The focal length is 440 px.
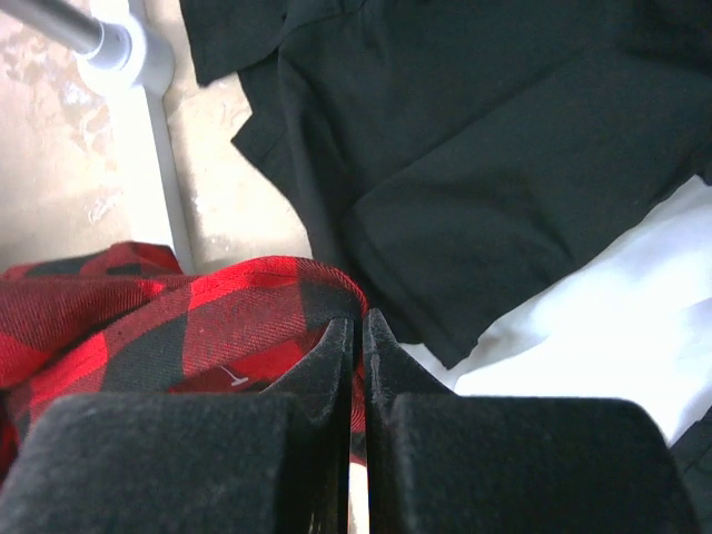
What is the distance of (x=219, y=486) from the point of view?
0.100ft

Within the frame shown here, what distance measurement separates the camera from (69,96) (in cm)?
32.4

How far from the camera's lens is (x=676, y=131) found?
17.6 cm

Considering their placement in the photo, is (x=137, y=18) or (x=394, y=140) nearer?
(x=394, y=140)

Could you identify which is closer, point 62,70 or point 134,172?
point 134,172

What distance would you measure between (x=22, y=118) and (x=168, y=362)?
0.317 metres

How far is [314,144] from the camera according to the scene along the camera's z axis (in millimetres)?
232

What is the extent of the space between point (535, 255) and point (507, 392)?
6.9cm

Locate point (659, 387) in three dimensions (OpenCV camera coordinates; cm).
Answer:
(14.0, 5.4, 20.4)

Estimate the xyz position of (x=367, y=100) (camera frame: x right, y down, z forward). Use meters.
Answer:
(0.002, -0.092, 0.233)

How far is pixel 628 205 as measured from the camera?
7.74 inches

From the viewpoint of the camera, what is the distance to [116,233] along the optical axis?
1.027ft

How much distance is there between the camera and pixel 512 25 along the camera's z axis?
200 millimetres

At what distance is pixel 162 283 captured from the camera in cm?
16.2

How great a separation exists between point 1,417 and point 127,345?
0.070 metres

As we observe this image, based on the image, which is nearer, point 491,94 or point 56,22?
point 491,94

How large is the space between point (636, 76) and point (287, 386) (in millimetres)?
189
